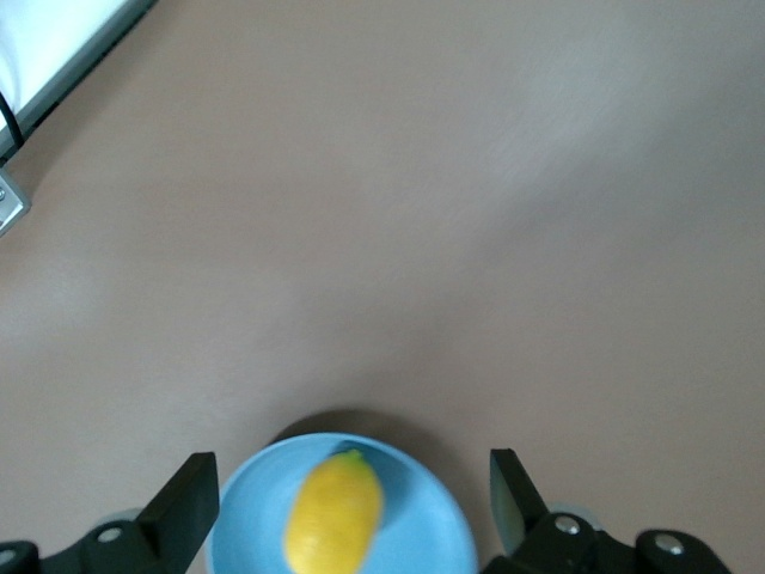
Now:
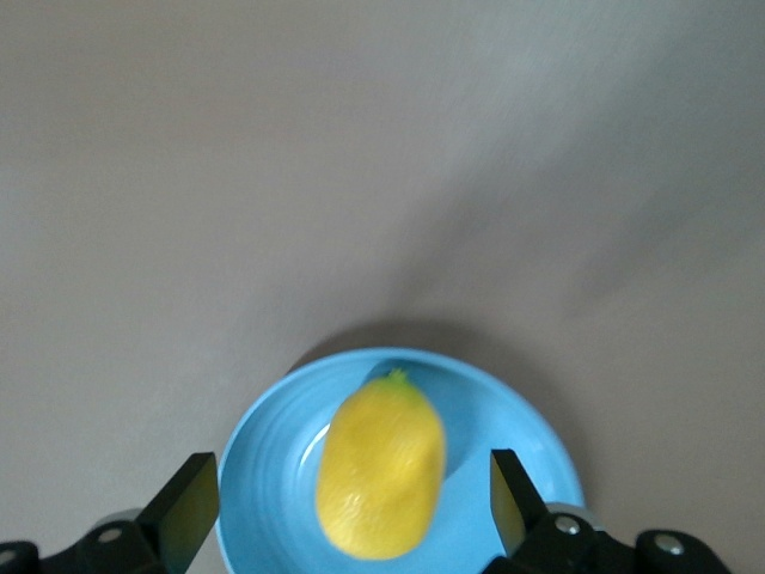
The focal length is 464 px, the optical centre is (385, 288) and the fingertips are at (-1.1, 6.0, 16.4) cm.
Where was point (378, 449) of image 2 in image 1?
[334, 507]
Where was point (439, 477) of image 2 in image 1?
[374, 532]
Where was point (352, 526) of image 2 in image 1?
[307, 560]
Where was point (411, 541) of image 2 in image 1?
out of view
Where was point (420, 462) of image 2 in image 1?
[362, 520]
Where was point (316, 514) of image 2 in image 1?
[283, 546]
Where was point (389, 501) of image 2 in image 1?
[336, 545]
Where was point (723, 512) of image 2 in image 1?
out of view
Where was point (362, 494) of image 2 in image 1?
[318, 538]
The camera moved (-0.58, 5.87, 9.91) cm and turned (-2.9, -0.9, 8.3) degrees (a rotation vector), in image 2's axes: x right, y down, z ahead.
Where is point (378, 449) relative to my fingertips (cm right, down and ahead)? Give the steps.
Match in image 1: (334, 507)
Lens distortion: small, but the shift is too small to rely on once the turn is undone
Depth by eye: about 21.3 cm
Right of the camera = (x - centre x) * depth / focal length = (378 - 385) * 21.3 / 464 = -0.3 cm
Down from the camera = (y - centre y) * depth / focal length = (449 - 288) * 21.3 / 464 = 7.4 cm
Offset = (right, down, depth) - fingertips = (-0.3, 7.4, 21.3) - (-1.1, 6.0, 16.4) = (0.8, 1.4, 4.9) cm
If I closed now, would that point be between the fingertips? no
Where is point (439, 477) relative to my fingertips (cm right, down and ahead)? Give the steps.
Match in image 1: (374, 532)
Lens distortion: small
With the camera's turn undone = (374, 532) rotated by (2.9, 0.9, -8.3) degrees = (414, 501)
Parallax in x = 414 - 439 = -25 px
Pixels from centre = 414 - 385 = 29 px
Depth = (focal length * move right - pixels from centre * move ahead) / parallax = (464 * (-0.58) - 29 * 9.91) / (-25) = (-269.12 - 287.39) / (-25) = -556.51 / (-25) = 22.3 cm
Right of the camera = (x - centre x) * depth / focal length = (439 - 385) * 22.3 / 464 = 2.6 cm
Down from the camera = (y - centre y) * depth / focal length = (477 - 288) * 22.3 / 464 = 9.1 cm
Offset = (right, down, depth) - fingertips = (2.6, 9.1, 22.3) - (-1.1, 6.0, 16.4) = (3.7, 3.1, 5.9) cm
If I closed now, would that point be between the fingertips? no
